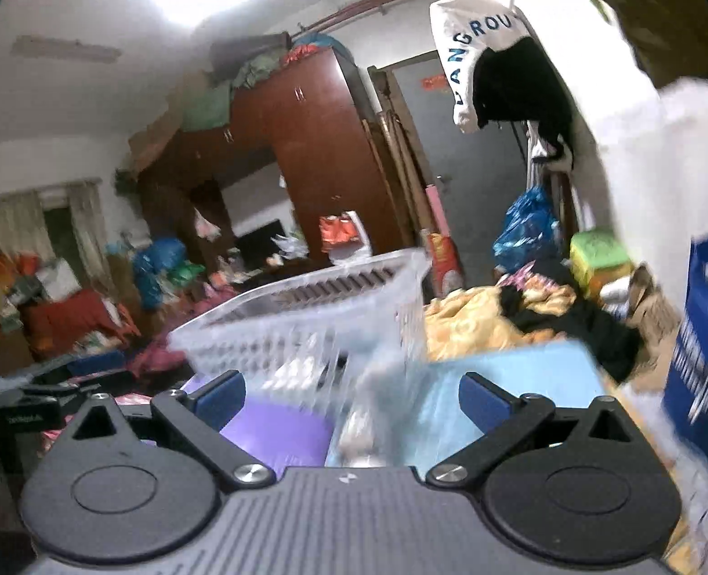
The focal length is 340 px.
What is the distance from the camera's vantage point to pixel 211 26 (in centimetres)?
230.4

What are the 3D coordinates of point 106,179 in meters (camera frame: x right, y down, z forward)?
(-3.081, -1.366, 3.234)

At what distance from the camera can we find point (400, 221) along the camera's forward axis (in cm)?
248.7

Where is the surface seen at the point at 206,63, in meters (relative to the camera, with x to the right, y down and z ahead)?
(-1.513, -2.332, 2.692)

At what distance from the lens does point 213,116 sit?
2.635 metres

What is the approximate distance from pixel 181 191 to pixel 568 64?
336.7cm

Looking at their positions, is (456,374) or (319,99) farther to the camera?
(319,99)

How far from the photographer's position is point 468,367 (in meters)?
0.350

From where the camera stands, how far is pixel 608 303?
81.2cm

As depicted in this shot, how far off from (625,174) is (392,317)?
37.00 inches

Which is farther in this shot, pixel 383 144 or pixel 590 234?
pixel 383 144

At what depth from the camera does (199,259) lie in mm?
3210

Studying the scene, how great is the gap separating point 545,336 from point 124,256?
3805 millimetres

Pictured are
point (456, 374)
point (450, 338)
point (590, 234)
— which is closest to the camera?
point (456, 374)

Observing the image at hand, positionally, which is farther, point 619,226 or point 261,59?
point 261,59

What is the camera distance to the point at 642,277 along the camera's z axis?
675 mm

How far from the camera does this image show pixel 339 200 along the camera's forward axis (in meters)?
2.548

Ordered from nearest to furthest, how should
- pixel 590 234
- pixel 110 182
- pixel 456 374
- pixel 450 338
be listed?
pixel 456 374 → pixel 450 338 → pixel 590 234 → pixel 110 182

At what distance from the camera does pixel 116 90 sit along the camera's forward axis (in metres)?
2.551

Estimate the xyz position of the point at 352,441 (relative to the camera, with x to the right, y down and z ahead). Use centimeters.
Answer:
(-0.1, 10.8, 22.0)

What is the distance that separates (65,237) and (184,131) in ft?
5.872

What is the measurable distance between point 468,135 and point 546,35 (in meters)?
1.563

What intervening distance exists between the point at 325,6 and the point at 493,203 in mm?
2475
